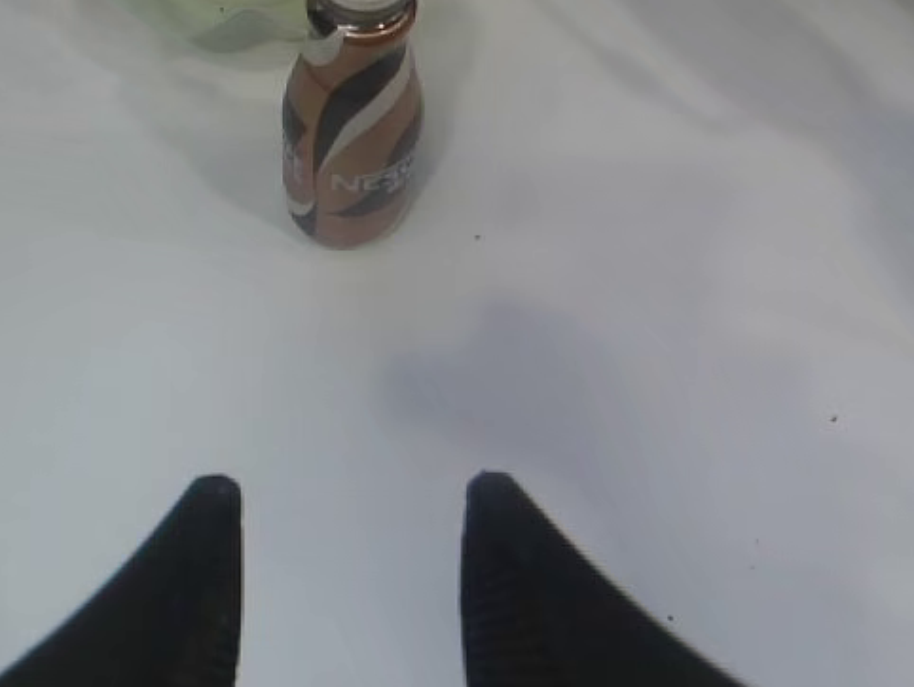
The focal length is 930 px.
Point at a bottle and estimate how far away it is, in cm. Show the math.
Position in the image: (353, 99)
Opposite edges: (292, 74), (416, 74)
Size in the image = 416 − 292 = 124 px
Real size ≈ 4.5 cm
Depth = focal length × real size ÷ size in the image = 930 × 4.5 ÷ 124 = 33.8 cm
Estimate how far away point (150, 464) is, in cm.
38.8
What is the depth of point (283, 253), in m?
0.428
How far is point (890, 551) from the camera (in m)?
0.384
